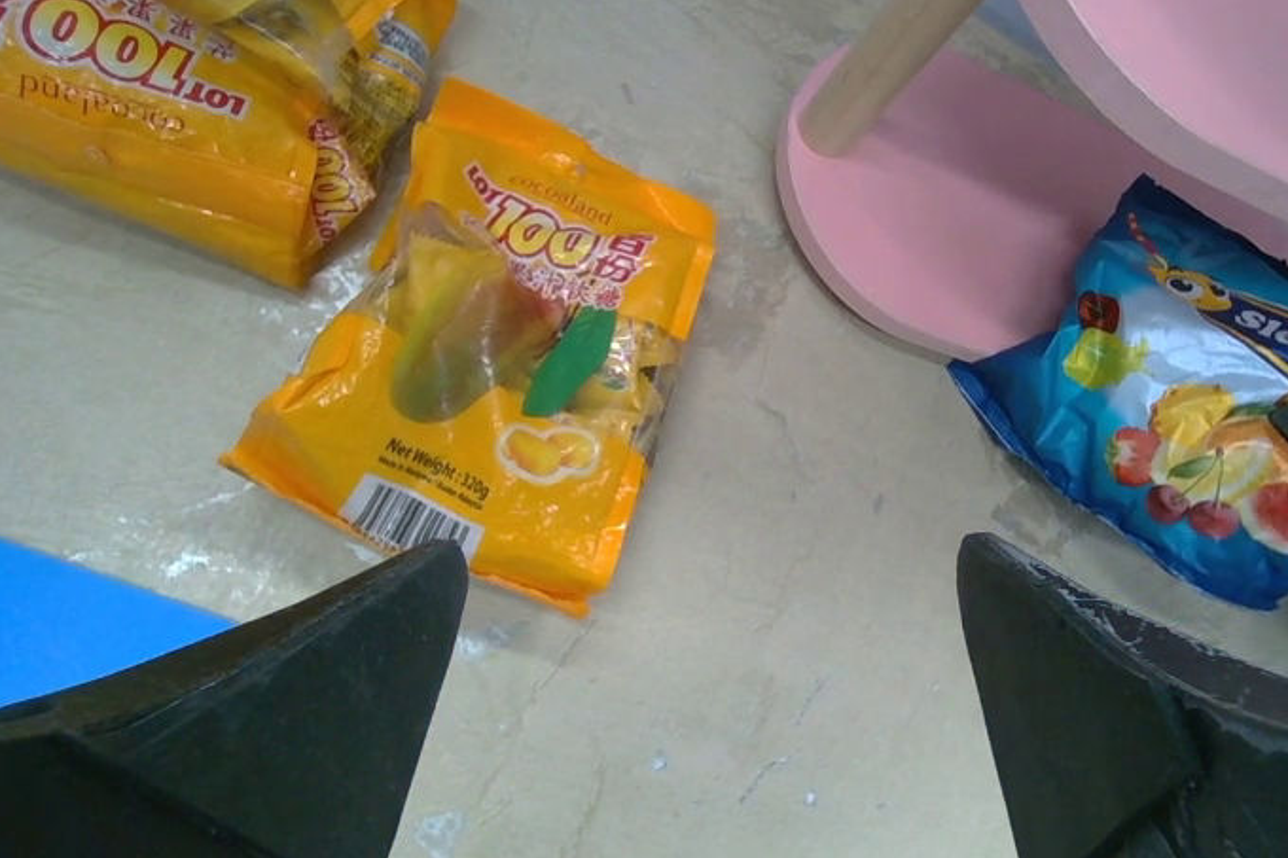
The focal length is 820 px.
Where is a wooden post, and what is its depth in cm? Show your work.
Pixel: (917, 29)
Endpoints: (872, 24), (921, 67)
Apparent span = √((921 − 872)² + (67 − 24)²) = 65 px
Physical span ≈ 2.7 cm
Distance from the camera = focal length × physical span / apparent span = 820 × 2.7 / 65 = 34.1 cm
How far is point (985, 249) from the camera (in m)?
0.433
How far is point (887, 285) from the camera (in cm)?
40.2
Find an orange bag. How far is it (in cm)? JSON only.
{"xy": [125, 103], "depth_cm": 26.4}
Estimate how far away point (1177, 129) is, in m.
0.255
